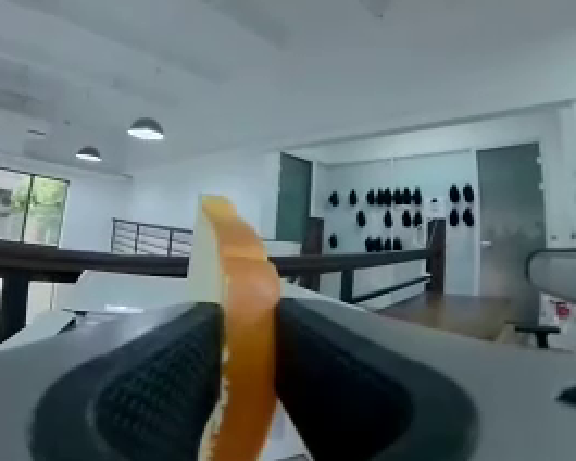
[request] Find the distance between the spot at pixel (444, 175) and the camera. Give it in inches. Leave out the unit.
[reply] 182.0
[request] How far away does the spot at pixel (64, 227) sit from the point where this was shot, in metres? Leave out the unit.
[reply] 5.915
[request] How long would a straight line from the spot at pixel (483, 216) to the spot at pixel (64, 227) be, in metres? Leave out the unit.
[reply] 7.389
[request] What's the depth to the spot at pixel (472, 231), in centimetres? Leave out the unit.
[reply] 441.5
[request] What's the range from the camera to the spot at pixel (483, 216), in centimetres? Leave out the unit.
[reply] 427.6
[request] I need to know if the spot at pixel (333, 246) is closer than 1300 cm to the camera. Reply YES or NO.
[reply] YES
